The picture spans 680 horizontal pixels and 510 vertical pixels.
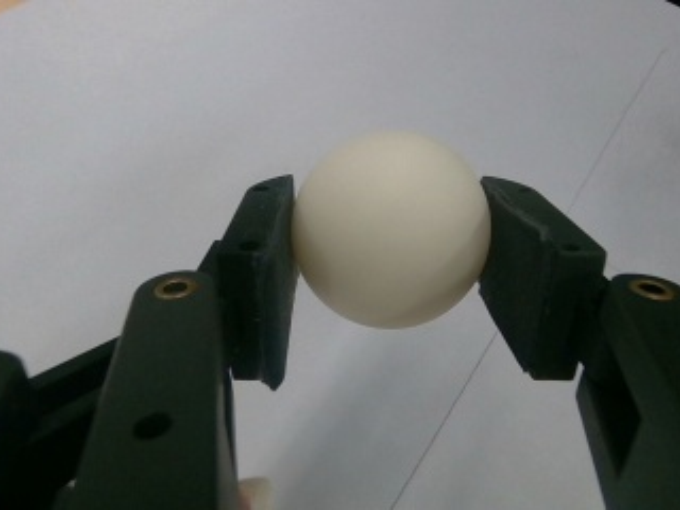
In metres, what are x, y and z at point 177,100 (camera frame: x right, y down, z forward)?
(-0.081, -0.077, 0.232)

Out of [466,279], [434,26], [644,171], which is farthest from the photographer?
[434,26]

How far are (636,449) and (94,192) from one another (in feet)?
0.688

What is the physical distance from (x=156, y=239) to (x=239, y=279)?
127 mm

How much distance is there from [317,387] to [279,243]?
0.093 meters

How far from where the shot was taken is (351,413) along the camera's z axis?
0.543ft

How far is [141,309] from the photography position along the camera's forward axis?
0.237ft

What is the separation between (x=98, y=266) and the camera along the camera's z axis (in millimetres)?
184

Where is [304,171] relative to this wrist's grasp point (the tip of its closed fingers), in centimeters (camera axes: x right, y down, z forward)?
(-2.5, -3.5, 11.1)

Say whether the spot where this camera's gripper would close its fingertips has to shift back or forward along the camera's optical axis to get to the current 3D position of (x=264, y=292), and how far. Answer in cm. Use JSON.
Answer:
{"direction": "back", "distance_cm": 2.6}

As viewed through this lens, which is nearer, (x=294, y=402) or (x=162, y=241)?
(x=294, y=402)

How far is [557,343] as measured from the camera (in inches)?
3.29

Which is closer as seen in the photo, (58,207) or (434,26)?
(58,207)

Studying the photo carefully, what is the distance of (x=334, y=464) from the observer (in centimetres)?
15.7

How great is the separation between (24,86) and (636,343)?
27.3 cm

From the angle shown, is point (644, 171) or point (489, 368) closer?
point (489, 368)

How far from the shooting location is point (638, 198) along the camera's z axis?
9.11 inches

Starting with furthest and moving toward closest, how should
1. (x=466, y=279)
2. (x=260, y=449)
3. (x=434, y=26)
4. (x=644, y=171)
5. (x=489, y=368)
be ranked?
(x=434, y=26) → (x=644, y=171) → (x=489, y=368) → (x=260, y=449) → (x=466, y=279)

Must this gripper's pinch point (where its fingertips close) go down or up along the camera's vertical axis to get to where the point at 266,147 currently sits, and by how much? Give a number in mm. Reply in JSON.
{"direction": "up", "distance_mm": 47}

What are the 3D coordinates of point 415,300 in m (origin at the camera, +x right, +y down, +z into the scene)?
(0.016, 0.010, 0.096)

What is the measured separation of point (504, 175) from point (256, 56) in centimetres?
14.9

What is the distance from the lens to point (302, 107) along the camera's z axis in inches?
9.38

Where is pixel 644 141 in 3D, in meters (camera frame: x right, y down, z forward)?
(0.173, -0.065, 0.254)

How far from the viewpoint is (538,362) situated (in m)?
0.086

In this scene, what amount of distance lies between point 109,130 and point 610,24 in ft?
1.068

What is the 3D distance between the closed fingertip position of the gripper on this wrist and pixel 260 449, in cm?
9.3

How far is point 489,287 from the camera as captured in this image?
0.103 m
